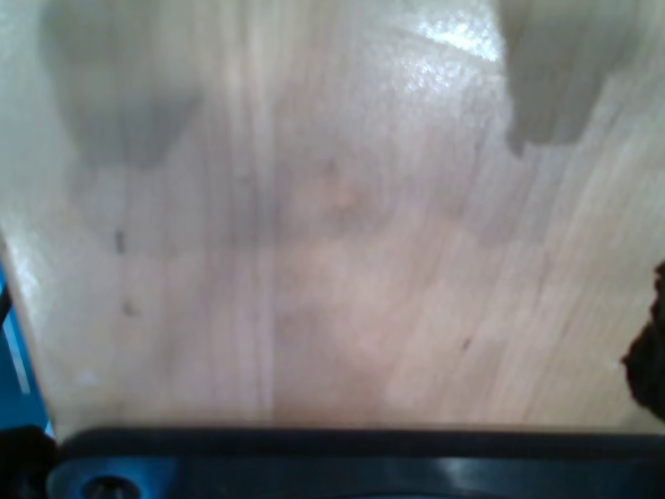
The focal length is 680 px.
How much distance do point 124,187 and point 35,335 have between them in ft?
0.121

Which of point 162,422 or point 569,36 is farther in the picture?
point 162,422

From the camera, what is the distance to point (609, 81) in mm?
95

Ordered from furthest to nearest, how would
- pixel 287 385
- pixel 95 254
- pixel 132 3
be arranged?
pixel 287 385 → pixel 95 254 → pixel 132 3

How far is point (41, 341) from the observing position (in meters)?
0.120

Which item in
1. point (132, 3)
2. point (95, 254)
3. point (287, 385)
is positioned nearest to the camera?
point (132, 3)

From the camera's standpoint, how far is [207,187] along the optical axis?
0.102 metres

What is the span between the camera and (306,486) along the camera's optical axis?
140mm

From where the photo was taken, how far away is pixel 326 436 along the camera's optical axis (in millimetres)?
138

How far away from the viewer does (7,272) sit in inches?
4.35

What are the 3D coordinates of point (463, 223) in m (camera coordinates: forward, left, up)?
(0.108, -0.021, 0.004)

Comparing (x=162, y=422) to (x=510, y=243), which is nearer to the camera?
(x=510, y=243)

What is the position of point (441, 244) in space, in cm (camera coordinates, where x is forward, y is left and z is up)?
(11.1, -1.8, 0.1)

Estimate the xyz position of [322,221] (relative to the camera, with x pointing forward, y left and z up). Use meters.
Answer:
(0.107, 0.001, 0.004)

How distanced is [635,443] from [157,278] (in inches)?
3.99

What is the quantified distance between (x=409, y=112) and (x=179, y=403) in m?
0.073

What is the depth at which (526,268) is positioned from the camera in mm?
115

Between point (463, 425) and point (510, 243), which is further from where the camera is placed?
point (463, 425)

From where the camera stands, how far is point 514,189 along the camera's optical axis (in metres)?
0.105

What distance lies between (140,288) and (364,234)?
38 mm

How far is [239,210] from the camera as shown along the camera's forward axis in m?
0.105
